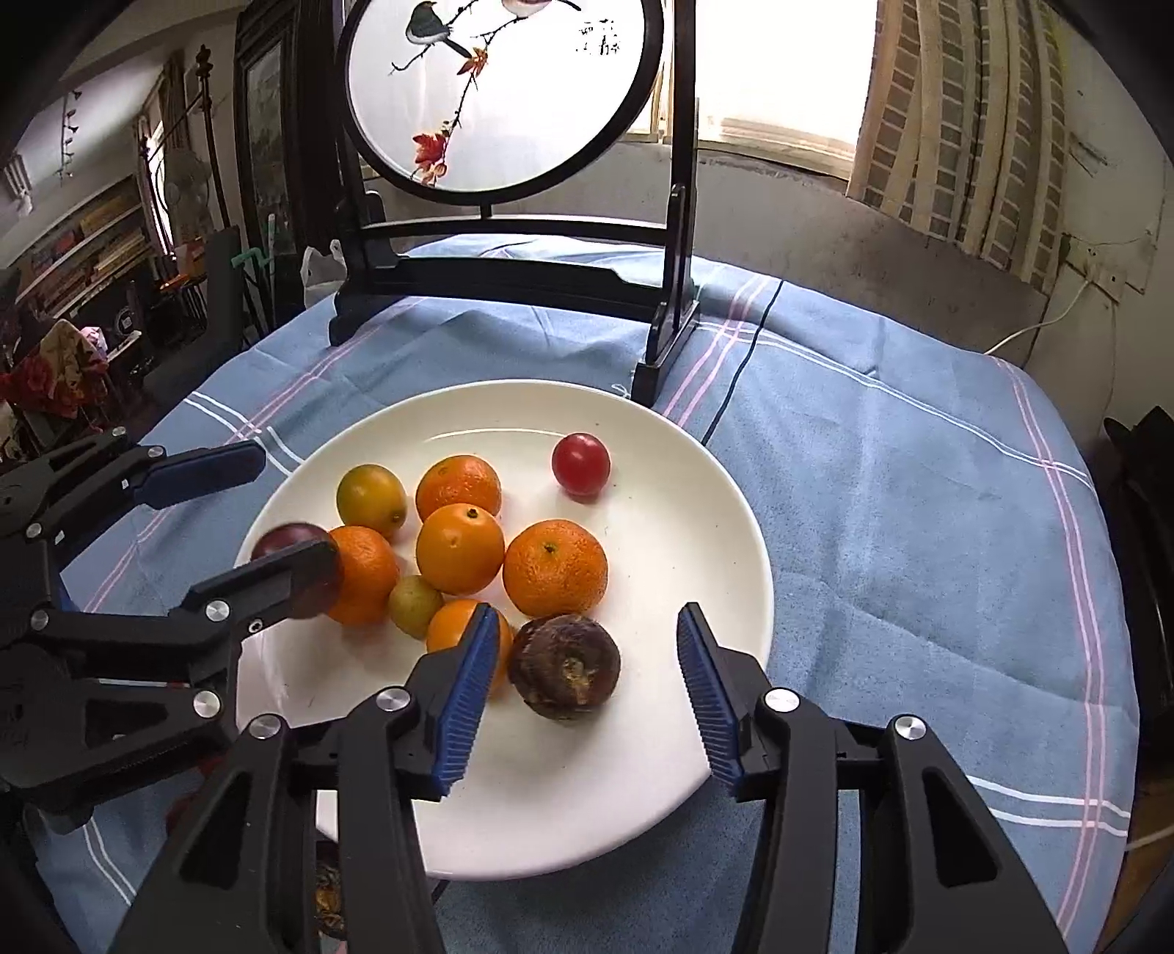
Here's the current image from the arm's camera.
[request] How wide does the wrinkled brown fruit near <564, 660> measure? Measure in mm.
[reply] 42 millimetres
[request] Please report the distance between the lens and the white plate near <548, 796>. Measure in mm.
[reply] 138 millimetres
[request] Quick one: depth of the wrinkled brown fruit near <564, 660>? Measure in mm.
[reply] 156 millimetres
